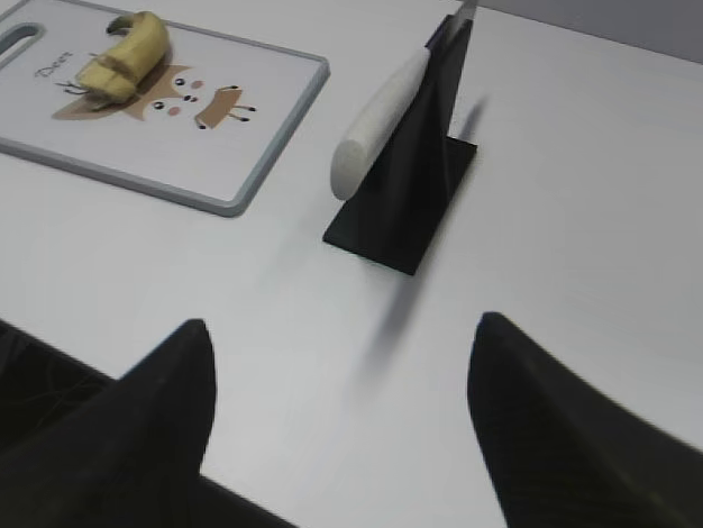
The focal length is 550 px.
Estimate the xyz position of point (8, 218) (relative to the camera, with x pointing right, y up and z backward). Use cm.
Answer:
(-27.8, 3.7, -45.0)

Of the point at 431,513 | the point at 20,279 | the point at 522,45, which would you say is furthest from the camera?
the point at 522,45

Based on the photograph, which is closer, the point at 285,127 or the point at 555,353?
the point at 555,353

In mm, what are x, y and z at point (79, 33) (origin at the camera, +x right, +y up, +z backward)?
(-291, 247, -586)

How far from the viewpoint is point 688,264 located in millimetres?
434

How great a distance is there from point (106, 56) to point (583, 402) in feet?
1.785

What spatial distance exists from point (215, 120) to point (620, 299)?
37.9cm

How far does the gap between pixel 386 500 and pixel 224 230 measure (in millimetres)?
236

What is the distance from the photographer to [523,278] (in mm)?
424

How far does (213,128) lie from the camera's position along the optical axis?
50.8cm

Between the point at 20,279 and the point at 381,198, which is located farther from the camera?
the point at 20,279

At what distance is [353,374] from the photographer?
0.380 metres

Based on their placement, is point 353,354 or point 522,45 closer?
point 353,354

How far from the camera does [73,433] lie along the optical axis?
7.7 centimetres

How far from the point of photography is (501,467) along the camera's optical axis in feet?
0.343

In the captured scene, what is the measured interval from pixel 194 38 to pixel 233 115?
0.432 ft

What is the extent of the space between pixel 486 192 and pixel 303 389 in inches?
9.07

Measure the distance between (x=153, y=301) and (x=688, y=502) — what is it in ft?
1.292

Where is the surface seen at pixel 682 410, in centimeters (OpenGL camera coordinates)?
(21.7, -9.6, -36.9)

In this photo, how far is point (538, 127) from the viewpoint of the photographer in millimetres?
519

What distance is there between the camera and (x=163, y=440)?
0.291 feet

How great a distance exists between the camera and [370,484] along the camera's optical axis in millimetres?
341

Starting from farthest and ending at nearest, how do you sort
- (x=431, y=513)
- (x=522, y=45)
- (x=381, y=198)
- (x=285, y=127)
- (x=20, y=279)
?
1. (x=522, y=45)
2. (x=285, y=127)
3. (x=20, y=279)
4. (x=381, y=198)
5. (x=431, y=513)
